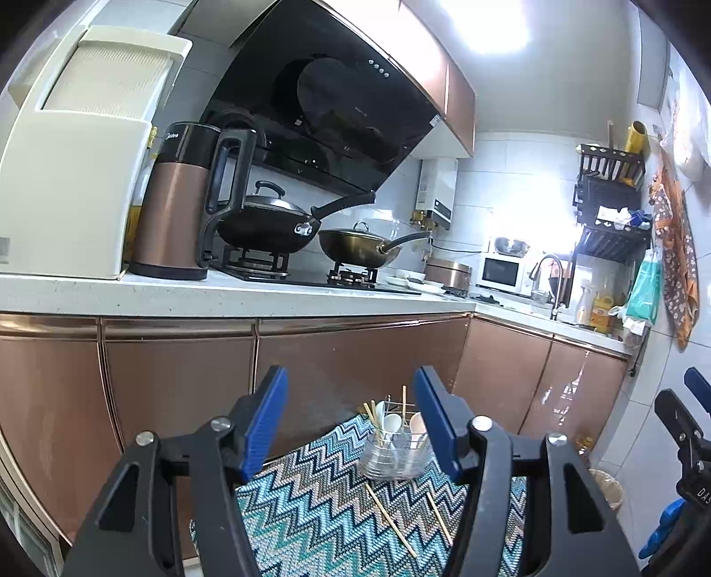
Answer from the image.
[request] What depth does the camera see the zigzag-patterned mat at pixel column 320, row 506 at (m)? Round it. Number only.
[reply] 0.37
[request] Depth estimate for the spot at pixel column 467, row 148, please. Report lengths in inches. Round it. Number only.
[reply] 50
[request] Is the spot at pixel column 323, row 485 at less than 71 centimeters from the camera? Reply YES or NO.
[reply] YES
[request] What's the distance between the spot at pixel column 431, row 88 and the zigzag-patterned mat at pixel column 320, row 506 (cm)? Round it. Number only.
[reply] 147
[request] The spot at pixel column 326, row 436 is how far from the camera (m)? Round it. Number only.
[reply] 0.59
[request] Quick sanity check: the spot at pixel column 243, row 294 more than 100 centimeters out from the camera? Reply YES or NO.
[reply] NO
